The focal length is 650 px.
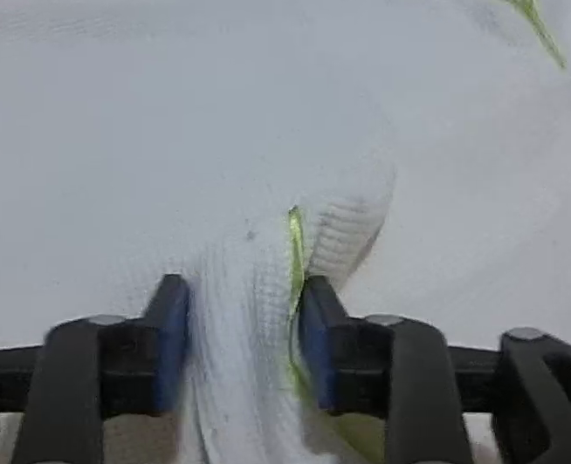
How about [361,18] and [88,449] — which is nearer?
[88,449]

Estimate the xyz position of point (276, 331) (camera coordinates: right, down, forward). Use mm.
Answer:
(-2, 24, 154)

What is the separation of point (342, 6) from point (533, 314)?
0.14m

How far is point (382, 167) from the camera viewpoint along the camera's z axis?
0.21 m

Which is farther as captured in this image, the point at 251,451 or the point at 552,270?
the point at 552,270

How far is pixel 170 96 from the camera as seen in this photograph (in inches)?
8.52

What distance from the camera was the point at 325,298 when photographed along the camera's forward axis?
13.2cm

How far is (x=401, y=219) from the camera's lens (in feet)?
0.67

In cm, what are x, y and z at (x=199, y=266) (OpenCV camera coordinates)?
(-2.2, 0.9, 16.9)

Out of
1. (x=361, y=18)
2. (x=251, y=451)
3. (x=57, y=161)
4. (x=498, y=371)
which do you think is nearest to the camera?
(x=498, y=371)

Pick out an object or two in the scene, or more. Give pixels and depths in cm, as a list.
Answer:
- bunched sleeve cuff [283,289]: 15.6 cm

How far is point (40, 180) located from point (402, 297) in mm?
114

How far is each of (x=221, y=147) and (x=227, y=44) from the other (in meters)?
0.05

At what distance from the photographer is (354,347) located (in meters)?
0.12

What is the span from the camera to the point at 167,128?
0.21 meters

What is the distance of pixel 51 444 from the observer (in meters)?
0.07

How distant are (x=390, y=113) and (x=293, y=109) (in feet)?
0.12

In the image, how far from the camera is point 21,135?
0.647ft
